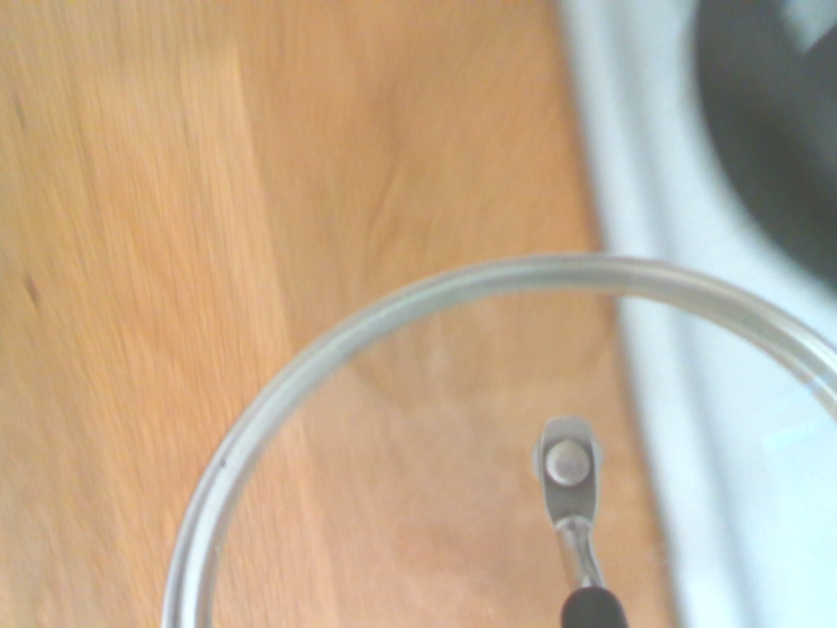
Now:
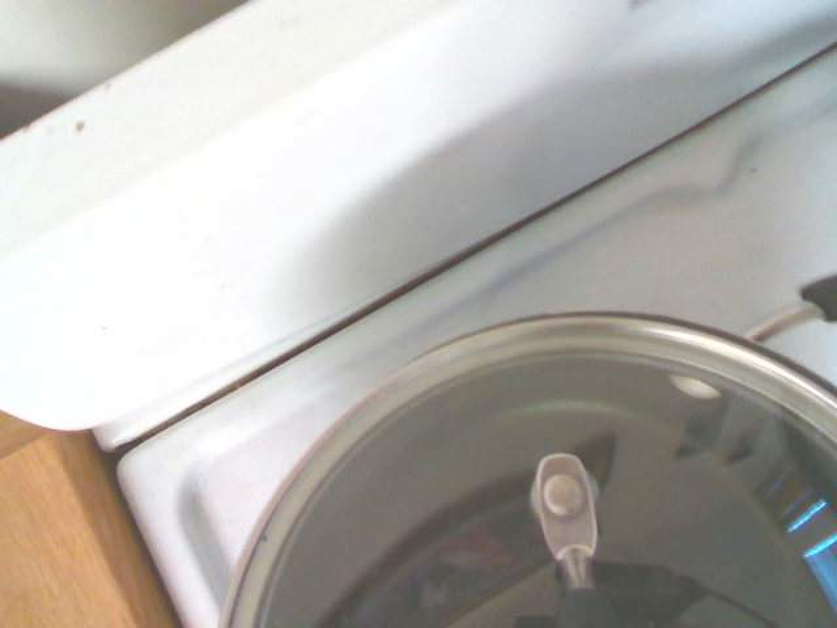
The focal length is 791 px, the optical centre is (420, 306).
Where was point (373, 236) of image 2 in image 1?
out of view
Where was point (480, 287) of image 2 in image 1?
out of view
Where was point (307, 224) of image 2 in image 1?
out of view
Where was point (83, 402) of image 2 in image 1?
out of view
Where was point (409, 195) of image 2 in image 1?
out of view
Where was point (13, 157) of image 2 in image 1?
out of view
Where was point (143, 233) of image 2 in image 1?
out of view
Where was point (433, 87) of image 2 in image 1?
out of view
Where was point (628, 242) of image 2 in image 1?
out of view
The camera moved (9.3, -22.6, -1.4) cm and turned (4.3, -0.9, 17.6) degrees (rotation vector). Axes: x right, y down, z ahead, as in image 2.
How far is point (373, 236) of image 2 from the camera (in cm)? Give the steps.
Match in image 1: out of view, so can't triangulate
Depth by eye ≈ 25.2 cm
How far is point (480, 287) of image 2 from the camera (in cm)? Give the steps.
Match in image 1: out of view, so can't triangulate
Depth by eye ≈ 29.4 cm
